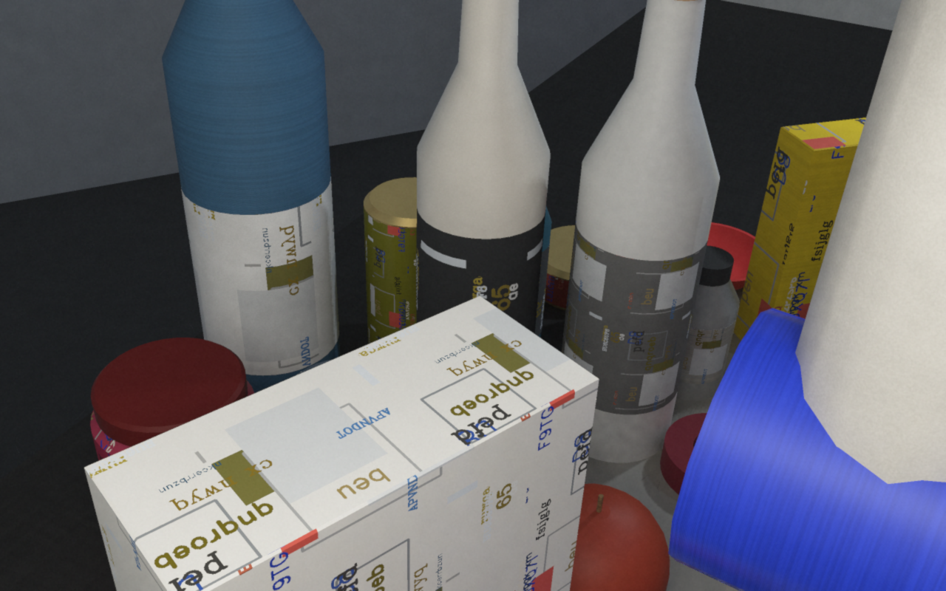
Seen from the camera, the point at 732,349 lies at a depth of 27.7 inches.
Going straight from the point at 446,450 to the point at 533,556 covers 3.4 inches.
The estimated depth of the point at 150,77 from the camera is 105.2 inches.
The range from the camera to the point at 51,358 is 82.3 inches.
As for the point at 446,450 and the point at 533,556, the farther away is the point at 533,556.
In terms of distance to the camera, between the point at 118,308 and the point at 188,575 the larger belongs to the point at 118,308.
